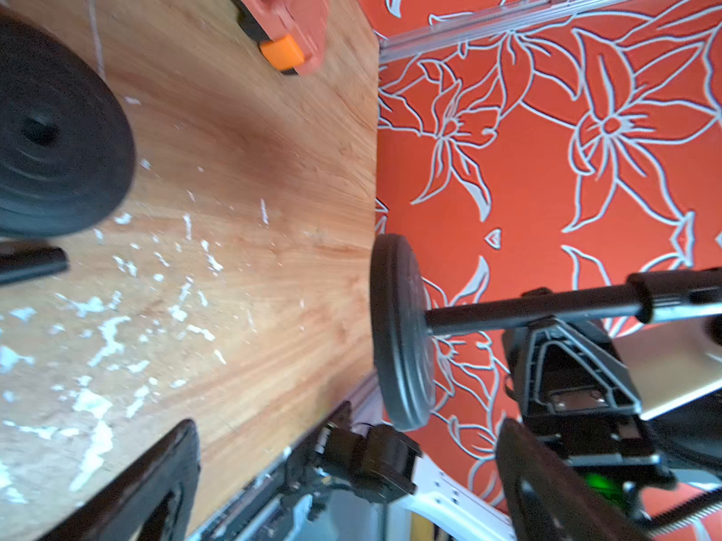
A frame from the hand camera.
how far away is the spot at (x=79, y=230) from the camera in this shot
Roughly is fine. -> Approx. 7 inches
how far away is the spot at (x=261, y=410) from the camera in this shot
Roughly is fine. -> Approx. 14 inches
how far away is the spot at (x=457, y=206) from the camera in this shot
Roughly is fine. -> Approx. 28 inches
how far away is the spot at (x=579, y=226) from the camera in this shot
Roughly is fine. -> Approx. 24 inches
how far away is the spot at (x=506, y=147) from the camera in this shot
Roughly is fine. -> Approx. 26 inches
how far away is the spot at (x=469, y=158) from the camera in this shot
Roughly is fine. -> Approx. 28 inches
